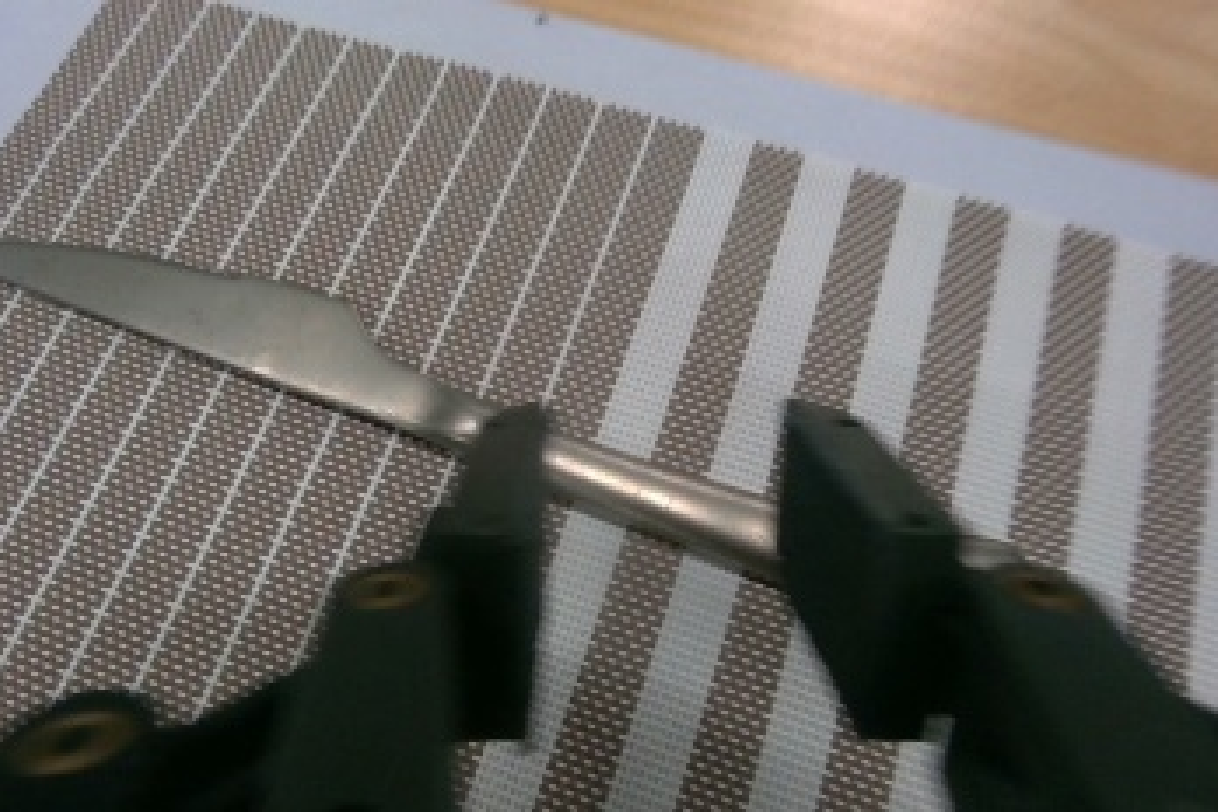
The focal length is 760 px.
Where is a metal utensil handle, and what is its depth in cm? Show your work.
Pixel: (684, 509)
Opposite edges: (654, 534), (678, 475)
Size in the image = √((678 - 654)² + (534 - 475)²) = 64 px
Real size ≈ 1.2 cm
Distance from the camera = focal length · real size / size in the image = 760 · 1.2 / 64 = 14.2 cm
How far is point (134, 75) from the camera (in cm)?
17.7
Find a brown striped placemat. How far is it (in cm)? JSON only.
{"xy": [624, 267], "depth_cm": 16.0}
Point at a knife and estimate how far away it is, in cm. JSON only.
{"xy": [278, 330], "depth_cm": 15.5}
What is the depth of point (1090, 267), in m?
0.16
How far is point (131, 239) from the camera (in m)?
0.16
